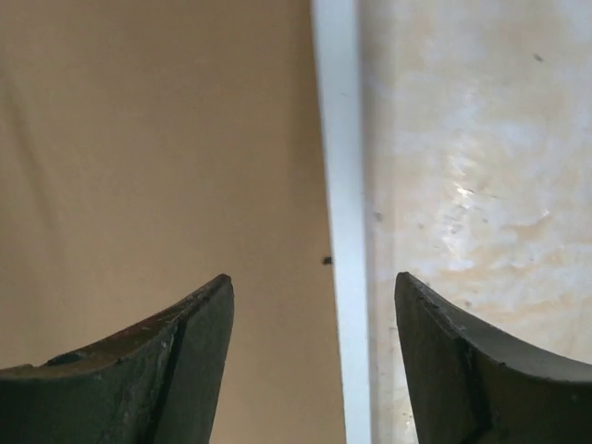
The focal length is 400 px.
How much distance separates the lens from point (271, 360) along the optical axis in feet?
0.957

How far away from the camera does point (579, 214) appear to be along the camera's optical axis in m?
0.210

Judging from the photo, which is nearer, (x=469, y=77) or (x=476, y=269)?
(x=469, y=77)

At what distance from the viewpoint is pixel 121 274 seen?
279 mm

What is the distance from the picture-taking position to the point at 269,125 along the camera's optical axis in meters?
0.218

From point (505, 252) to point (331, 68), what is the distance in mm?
145

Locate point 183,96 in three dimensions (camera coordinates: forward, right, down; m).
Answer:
(0.220, -0.060, -0.067)

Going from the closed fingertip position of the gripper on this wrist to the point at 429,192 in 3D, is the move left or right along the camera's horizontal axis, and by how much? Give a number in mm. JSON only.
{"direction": "right", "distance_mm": 68}

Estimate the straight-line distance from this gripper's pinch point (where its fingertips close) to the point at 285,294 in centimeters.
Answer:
12.0

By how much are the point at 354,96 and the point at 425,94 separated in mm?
36

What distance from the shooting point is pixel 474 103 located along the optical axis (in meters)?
0.196

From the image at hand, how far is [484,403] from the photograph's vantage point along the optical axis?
0.067 m

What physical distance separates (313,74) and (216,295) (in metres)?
0.130

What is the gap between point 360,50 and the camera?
19.5cm

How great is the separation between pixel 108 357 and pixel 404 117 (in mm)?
177

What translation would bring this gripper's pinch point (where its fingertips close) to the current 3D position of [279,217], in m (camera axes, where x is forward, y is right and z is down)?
(0.093, -0.016, -0.024)

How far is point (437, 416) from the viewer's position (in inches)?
3.67

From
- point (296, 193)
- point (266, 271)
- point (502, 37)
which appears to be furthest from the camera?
point (266, 271)

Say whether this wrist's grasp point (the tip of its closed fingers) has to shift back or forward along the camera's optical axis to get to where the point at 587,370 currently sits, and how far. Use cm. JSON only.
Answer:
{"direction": "back", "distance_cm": 8.7}

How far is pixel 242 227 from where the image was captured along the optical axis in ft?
0.814

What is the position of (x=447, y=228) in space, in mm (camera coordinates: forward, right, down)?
(226, 88, 4)

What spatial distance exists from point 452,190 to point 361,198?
0.167 feet

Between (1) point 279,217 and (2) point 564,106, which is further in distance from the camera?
(1) point 279,217

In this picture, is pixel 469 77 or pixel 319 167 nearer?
pixel 469 77

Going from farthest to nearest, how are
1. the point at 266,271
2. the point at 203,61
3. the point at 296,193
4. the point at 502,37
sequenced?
the point at 266,271, the point at 296,193, the point at 203,61, the point at 502,37

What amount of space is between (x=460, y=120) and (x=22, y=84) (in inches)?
9.44

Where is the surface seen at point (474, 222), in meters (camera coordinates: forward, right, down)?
(0.222, 0.102, 0.000)
